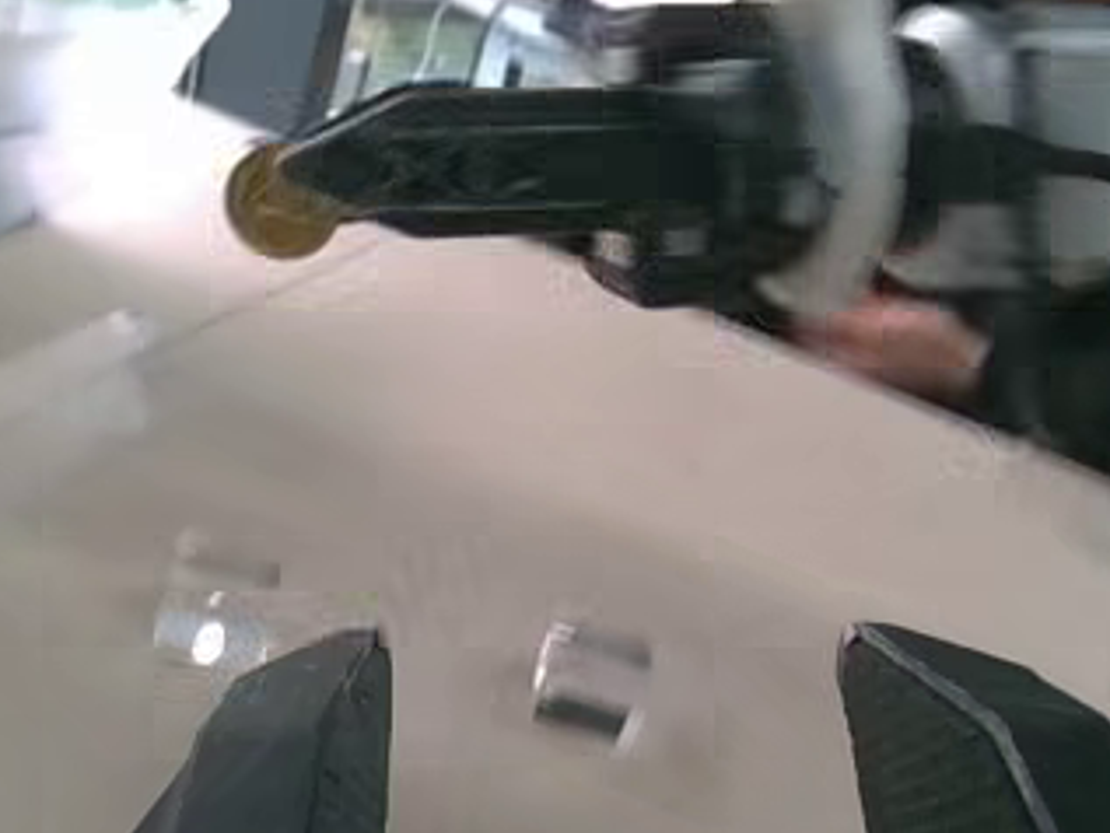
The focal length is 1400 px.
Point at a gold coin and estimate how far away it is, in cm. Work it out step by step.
Position in the image: (274, 215)
Opposite edges: (235, 166), (315, 249)
Apparent span = √((315 − 235)² + (249 − 166)²) = 115 px
Physical span ≈ 2.2 cm
Depth = focal length × physical span ÷ apparent span = 1400 × 2.2 ÷ 115 = 26.8 cm
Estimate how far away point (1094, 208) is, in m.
0.271
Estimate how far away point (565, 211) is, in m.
0.262
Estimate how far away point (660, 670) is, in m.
0.376
